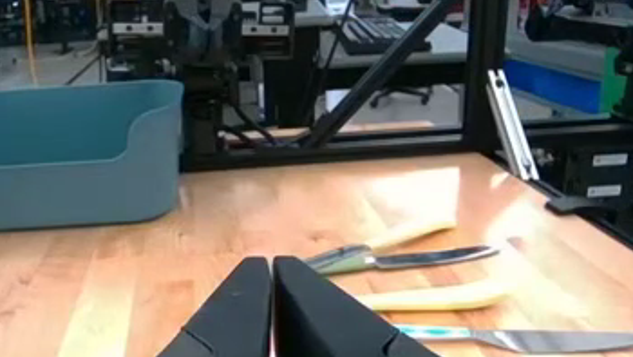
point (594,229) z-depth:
0.602 metres
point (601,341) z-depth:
0.425 metres
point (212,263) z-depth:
0.524 metres
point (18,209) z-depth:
0.565 metres
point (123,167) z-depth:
0.565 metres
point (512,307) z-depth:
0.466 metres
